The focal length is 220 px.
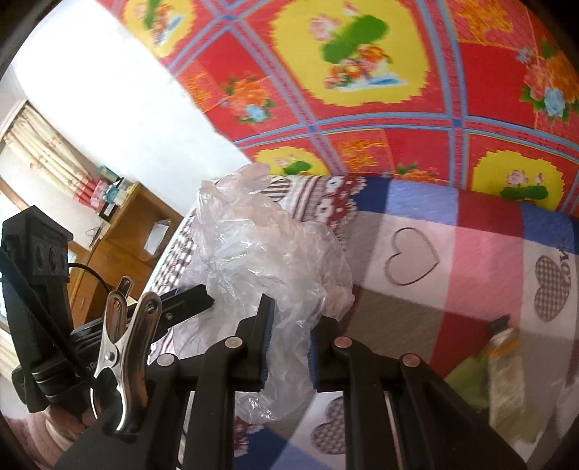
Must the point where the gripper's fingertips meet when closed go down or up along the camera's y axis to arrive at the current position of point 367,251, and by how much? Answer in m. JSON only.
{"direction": "up", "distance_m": 0.028}

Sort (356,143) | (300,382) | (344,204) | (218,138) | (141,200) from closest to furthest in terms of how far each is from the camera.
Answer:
(300,382) → (356,143) → (344,204) → (218,138) → (141,200)

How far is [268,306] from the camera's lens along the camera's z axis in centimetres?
9.9

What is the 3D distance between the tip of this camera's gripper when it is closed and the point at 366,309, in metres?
0.079

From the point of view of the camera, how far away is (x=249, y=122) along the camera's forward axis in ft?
0.791

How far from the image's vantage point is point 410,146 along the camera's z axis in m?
0.176

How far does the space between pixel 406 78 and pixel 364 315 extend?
0.193m

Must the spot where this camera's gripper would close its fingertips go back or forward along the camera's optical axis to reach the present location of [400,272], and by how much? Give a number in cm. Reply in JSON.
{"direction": "forward", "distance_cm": 4.4}

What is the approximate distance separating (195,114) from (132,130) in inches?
12.27

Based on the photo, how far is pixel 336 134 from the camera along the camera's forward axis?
0.210m

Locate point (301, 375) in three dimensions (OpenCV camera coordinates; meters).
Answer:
(0.006, 0.070, 0.103)

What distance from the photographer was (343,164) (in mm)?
251

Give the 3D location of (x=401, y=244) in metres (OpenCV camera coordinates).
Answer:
(0.100, 0.001, 0.184)

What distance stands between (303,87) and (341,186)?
12.1 centimetres

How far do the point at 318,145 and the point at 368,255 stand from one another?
0.445 feet

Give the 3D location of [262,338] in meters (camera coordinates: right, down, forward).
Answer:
(-0.011, 0.037, 0.081)

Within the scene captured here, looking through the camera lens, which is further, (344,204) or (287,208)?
(287,208)

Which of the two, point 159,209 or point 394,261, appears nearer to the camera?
point 394,261

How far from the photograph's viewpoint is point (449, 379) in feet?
0.349

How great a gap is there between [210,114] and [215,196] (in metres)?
0.190

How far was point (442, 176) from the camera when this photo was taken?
0.600 ft

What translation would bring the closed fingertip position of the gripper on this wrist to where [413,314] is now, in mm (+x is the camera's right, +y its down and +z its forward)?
(96, 20, 21)

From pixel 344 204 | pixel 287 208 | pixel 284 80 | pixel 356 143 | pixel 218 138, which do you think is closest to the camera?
pixel 284 80

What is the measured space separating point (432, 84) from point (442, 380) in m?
0.180

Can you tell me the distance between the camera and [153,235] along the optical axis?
137.7cm

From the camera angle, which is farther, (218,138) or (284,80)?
(218,138)

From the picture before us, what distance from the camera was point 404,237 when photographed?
0.186 meters
